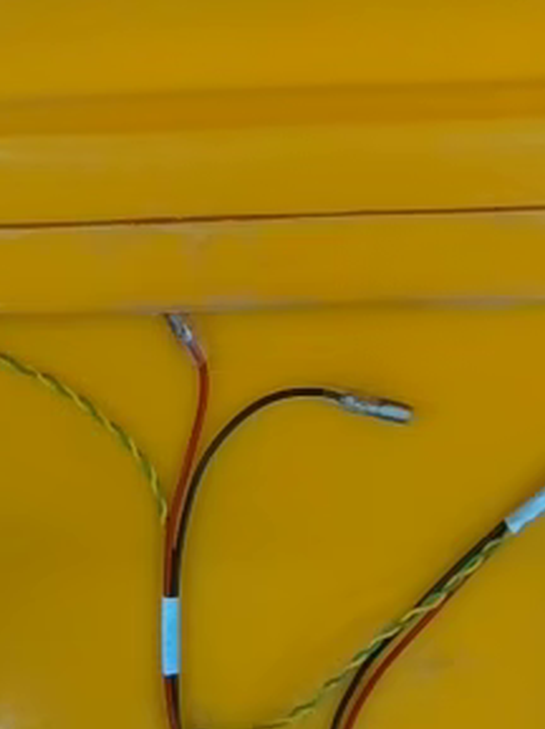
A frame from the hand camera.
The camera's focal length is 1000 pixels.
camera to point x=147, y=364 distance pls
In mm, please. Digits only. 246
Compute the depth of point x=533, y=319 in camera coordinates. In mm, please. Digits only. 241
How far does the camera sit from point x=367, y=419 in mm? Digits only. 248
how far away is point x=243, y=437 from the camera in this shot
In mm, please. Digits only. 250
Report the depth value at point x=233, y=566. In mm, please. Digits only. 260
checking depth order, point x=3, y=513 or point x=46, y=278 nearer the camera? point x=46, y=278
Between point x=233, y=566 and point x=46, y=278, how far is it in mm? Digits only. 112
